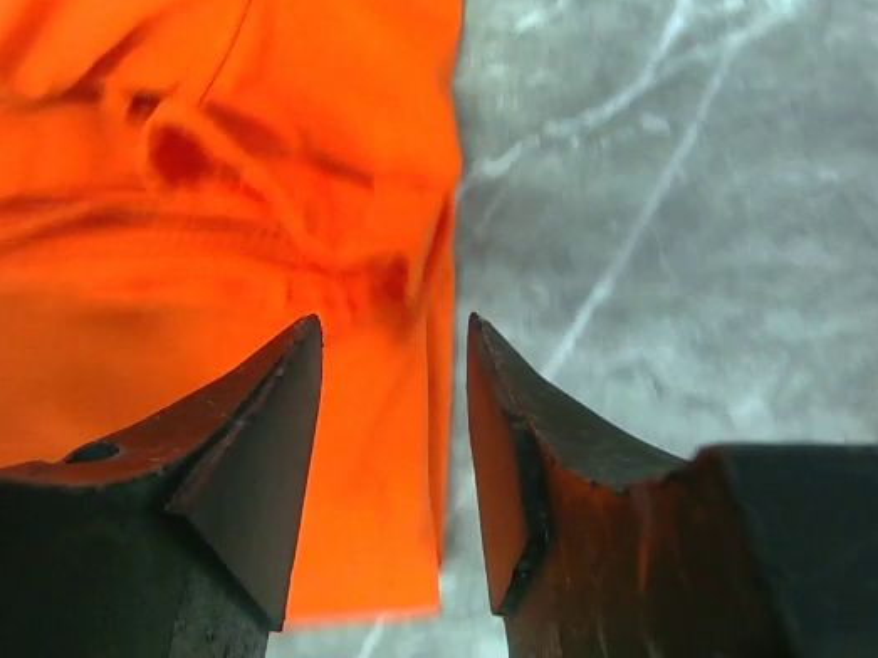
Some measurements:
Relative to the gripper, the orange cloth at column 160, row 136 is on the left.
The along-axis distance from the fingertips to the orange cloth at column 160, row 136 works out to 2.4 inches.
